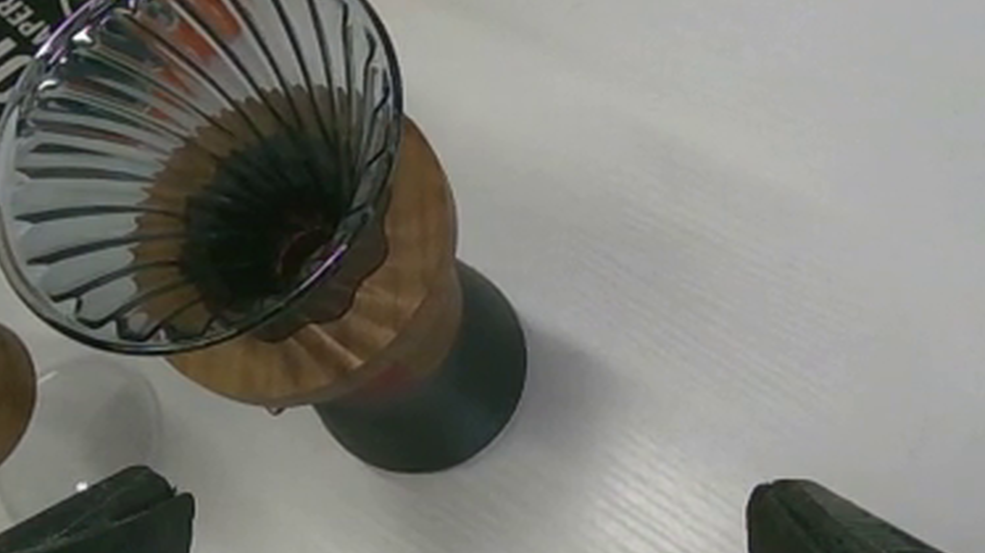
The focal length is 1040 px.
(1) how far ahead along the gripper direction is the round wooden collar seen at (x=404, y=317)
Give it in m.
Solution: 0.112 metres.
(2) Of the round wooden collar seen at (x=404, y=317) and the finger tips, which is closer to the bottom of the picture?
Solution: The finger tips.
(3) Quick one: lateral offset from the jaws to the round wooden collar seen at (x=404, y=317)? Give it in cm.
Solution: 2.0 centimetres to the left.
